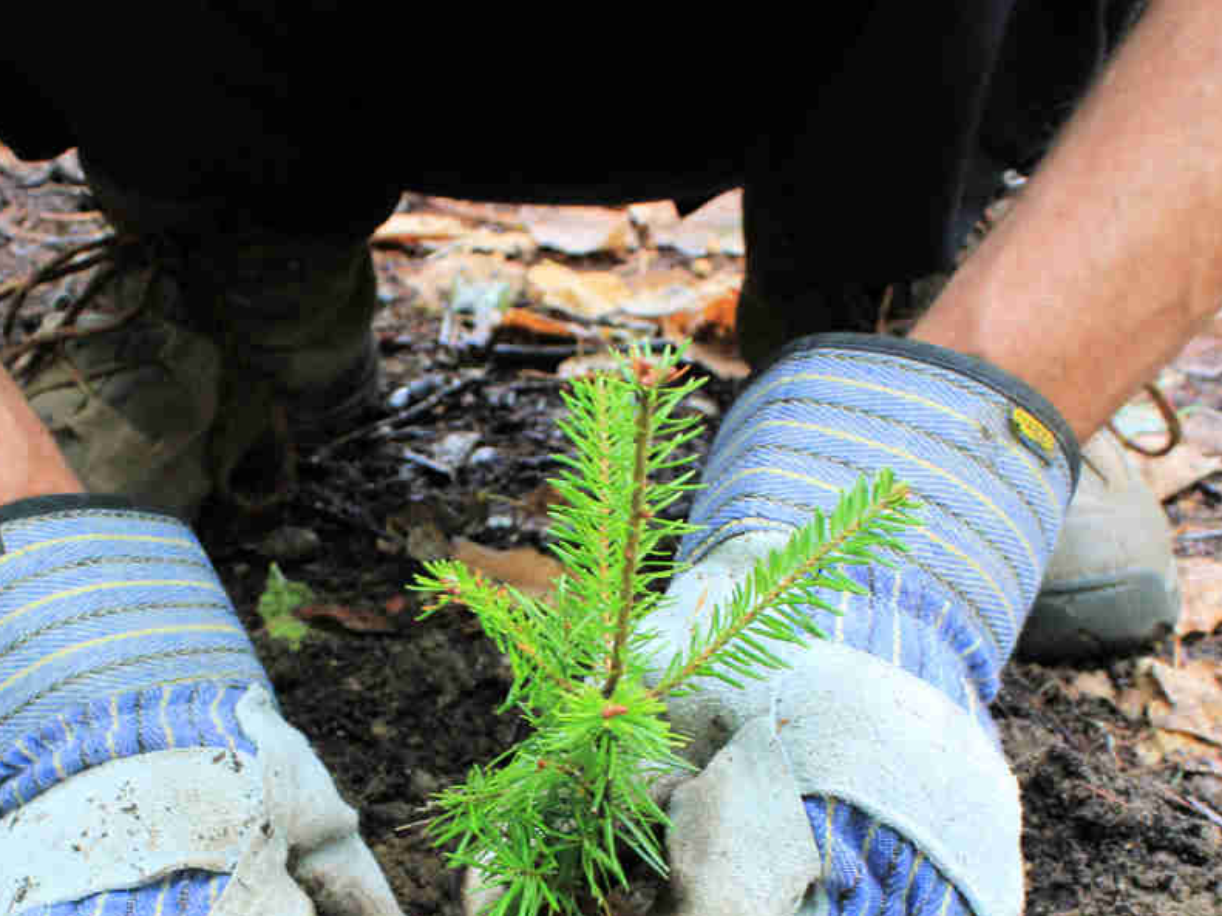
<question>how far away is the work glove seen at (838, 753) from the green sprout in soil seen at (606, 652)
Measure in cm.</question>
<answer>10.3</answer>
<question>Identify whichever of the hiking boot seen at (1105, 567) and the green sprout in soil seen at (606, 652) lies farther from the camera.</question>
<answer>hiking boot</answer>
